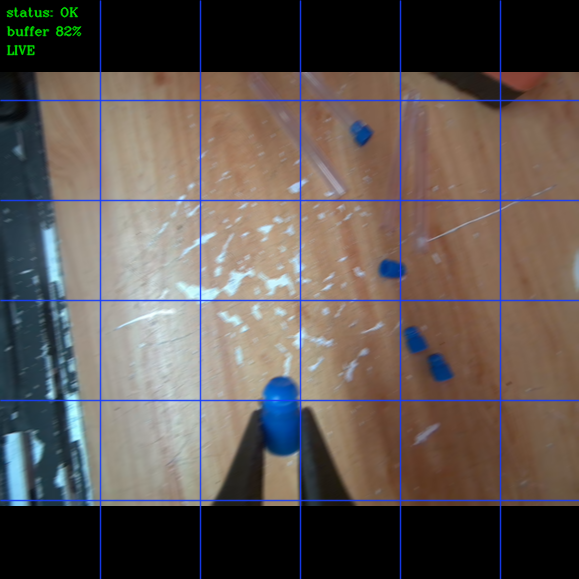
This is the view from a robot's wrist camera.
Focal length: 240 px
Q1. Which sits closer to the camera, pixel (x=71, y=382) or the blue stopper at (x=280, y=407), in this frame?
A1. The closer one is the blue stopper at (x=280, y=407).

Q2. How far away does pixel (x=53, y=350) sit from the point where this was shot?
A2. Close to 206 millimeters.

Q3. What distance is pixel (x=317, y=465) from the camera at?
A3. Pixel (x=317, y=465) sits about 69 millimeters away.

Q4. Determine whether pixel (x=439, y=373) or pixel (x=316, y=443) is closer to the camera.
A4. It's pixel (x=316, y=443).

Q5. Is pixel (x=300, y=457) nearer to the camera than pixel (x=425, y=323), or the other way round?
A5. Pixel (x=300, y=457), by the look of it.

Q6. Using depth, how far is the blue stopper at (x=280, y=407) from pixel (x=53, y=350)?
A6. I'd say 236 millimeters.

